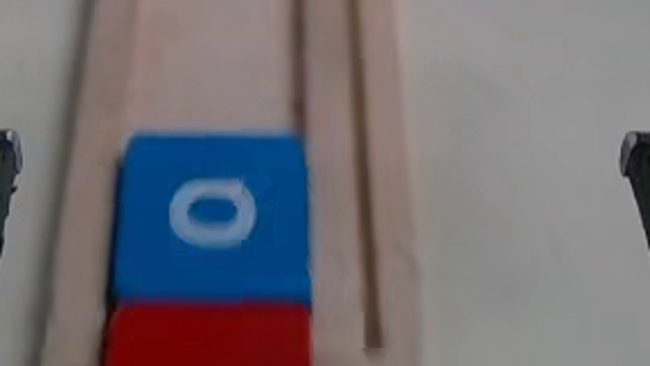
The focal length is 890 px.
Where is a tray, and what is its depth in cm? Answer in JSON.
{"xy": [242, 5], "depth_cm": 17.5}
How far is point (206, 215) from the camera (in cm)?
14.0
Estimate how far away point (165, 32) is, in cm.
17.1
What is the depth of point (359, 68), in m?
0.167
